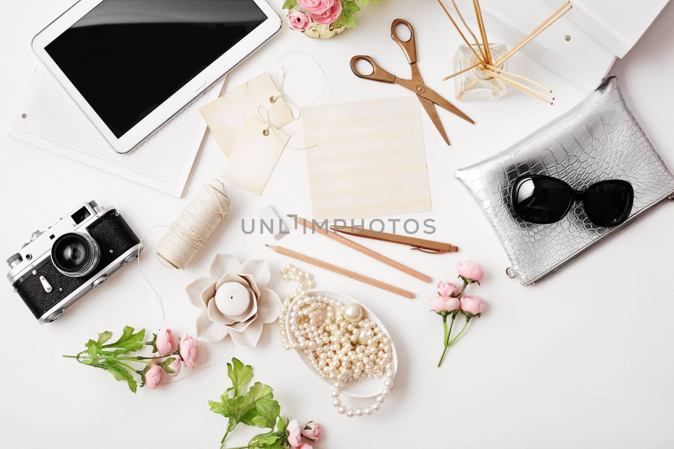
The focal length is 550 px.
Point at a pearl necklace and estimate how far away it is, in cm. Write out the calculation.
Location: (335, 339)
Endpoints: (281, 269), (386, 396)
Apparent size = sqrt((386 - 281)**2 + (396 - 269)**2) = 165 px
True size ~ 18.4 cm
Depth = focal length * true size / apparent size = 550 * 18.4 / 165 = 61.3 cm
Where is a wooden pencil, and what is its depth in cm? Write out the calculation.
Location: (340, 270)
Endpoints: (265, 245), (413, 296)
Apparent size = sqrt((413 - 265)**2 + (296 - 245)**2) = 157 px
True size ~ 17.9 cm
Depth = focal length * true size / apparent size = 550 * 17.9 / 157 = 62.7 cm
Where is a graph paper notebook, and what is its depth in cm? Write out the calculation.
Location: (93, 151)
Endpoints: (18, 114), (196, 155)
Apparent size = sqrt((196 - 18)**2 + (155 - 114)**2) = 183 px
True size ~ 21.4 cm
Depth = focal length * true size / apparent size = 550 * 21.4 / 183 = 64.3 cm
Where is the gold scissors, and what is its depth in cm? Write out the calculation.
Location: (413, 82)
Endpoints: (362, 55), (471, 122)
Apparent size = sqrt((471 - 362)**2 + (122 - 55)**2) = 128 px
True size ~ 14.8 cm
Depth = focal length * true size / apparent size = 550 * 14.8 / 128 = 63.6 cm
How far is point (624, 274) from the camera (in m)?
0.637
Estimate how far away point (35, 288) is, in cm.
61.7
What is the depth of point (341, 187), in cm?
64.3
